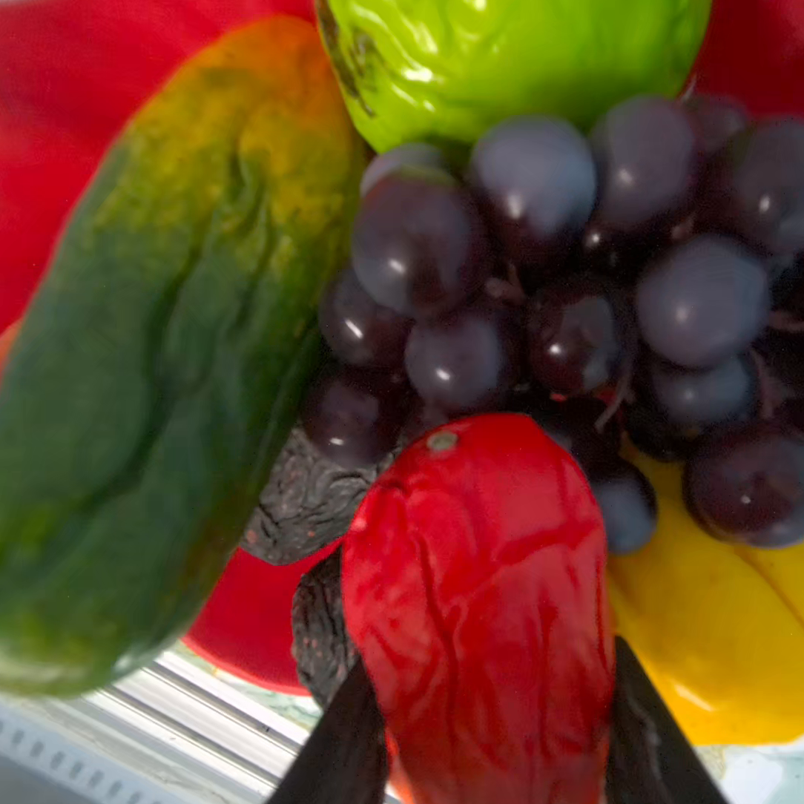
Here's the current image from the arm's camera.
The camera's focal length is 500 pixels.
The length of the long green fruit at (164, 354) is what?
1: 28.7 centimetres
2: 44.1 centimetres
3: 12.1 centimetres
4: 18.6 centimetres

3

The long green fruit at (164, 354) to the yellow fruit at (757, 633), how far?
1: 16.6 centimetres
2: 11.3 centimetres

2

